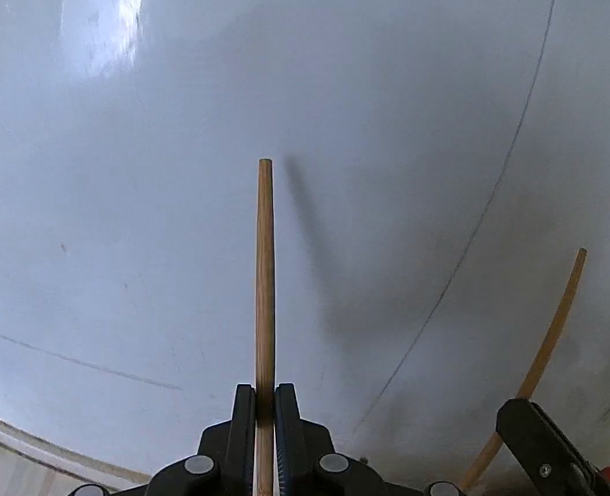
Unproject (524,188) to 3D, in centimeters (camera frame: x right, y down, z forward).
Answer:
(9.4, -2.8, 13.1)

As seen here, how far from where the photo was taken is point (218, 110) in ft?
0.394

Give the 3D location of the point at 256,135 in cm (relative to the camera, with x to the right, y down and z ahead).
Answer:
(-1.7, -4.1, 12.5)

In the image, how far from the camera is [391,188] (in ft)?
0.442

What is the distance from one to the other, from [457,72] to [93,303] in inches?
7.97

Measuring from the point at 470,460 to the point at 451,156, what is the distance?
0.254 m

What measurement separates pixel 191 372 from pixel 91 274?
0.273ft

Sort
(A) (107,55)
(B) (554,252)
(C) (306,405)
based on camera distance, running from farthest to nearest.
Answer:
(C) (306,405) > (B) (554,252) > (A) (107,55)

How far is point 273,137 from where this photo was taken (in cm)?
12.6

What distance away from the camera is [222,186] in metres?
0.136

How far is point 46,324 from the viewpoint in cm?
18.0

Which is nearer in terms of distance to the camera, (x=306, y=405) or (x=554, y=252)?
(x=554, y=252)

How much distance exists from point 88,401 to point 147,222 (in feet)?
0.594

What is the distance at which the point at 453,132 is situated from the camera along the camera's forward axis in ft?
0.398

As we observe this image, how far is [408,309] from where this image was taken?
16.5 cm

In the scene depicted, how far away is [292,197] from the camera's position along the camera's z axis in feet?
0.453

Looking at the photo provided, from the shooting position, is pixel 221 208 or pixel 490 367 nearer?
pixel 221 208

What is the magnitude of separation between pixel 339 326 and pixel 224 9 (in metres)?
0.146

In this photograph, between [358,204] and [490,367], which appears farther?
[490,367]

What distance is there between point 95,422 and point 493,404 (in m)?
0.314

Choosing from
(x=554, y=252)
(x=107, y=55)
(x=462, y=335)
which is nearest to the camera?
(x=107, y=55)

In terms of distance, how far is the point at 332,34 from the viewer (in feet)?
0.347

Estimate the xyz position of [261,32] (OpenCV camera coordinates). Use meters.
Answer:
(-0.012, -0.074, 0.105)
